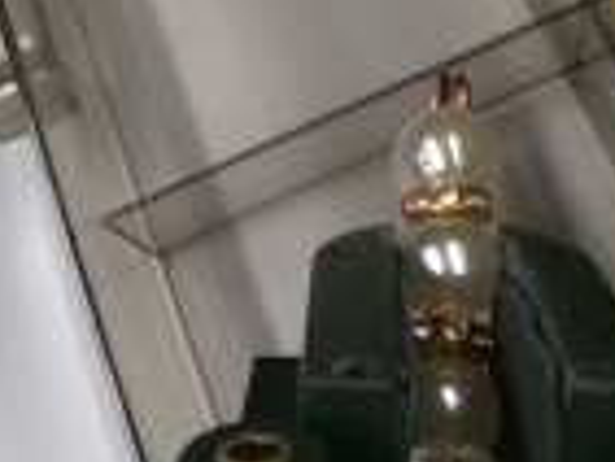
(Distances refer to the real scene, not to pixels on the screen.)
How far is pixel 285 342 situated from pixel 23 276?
0.136 ft

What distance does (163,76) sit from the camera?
0.147 metres

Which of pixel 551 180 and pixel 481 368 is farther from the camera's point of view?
pixel 551 180

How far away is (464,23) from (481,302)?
6.2 centimetres

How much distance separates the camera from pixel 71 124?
5.81 inches

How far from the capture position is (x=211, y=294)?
0.447 ft

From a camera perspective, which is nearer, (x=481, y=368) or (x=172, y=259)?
(x=481, y=368)

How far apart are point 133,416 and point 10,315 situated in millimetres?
25

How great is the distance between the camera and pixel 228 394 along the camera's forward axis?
132 millimetres

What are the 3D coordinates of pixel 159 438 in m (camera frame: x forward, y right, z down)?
(0.132, -0.020, 0.029)

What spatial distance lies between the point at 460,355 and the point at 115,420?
62mm

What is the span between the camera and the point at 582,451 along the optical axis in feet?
0.222

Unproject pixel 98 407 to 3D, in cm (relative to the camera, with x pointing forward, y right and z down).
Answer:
(13.5, -2.9, 2.5)

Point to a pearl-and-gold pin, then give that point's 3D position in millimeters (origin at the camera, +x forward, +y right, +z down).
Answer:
(442, 272), at (89, 13, 4)

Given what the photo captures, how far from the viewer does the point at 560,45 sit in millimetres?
135

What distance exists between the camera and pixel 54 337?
13.9 centimetres

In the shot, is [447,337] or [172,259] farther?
[172,259]

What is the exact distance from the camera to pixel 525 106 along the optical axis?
0.440 feet
